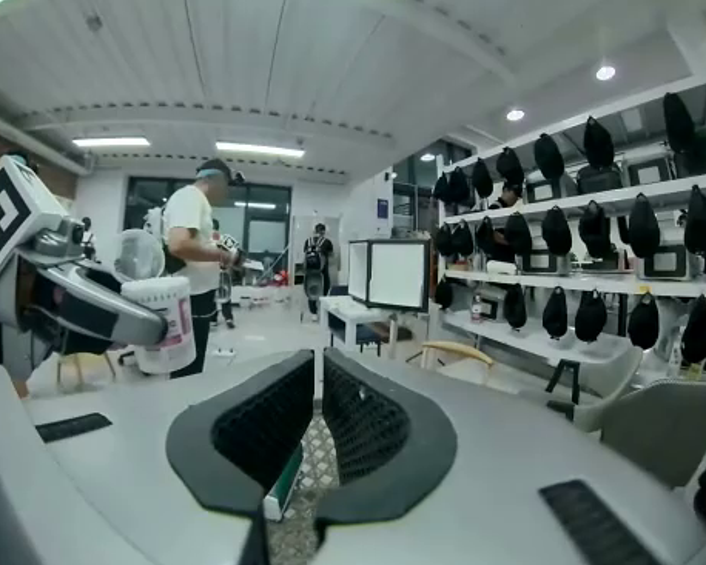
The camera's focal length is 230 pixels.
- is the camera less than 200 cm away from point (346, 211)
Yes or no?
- No.
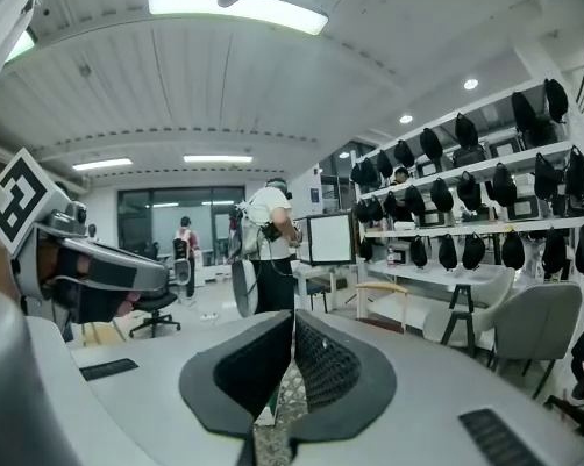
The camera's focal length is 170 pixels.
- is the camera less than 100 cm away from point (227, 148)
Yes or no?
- No.
